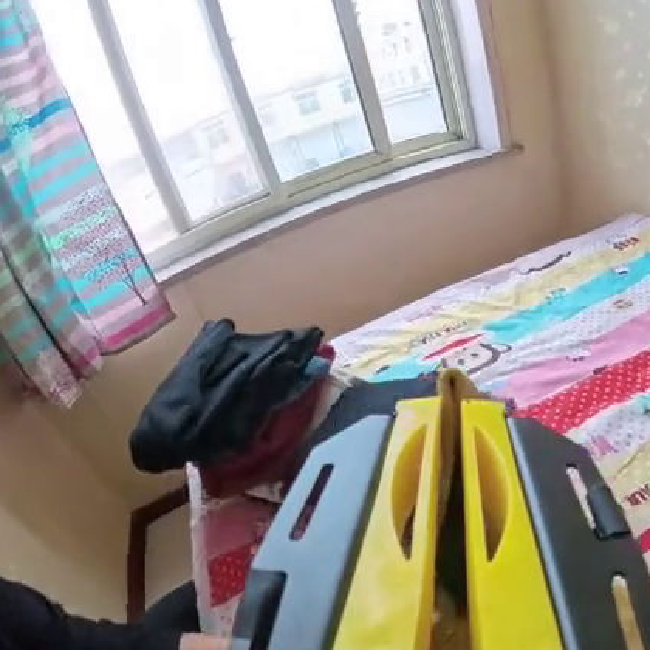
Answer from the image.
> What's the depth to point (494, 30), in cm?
142.9 centimetres, roughly.
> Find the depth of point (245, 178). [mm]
I'd say 1685 millimetres.
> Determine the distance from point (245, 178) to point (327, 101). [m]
Estimated: 0.429 metres.
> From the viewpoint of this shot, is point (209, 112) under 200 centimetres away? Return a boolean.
True
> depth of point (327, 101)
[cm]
Roughly 164.4 centimetres.
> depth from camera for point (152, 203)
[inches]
Depth: 63.9 inches.
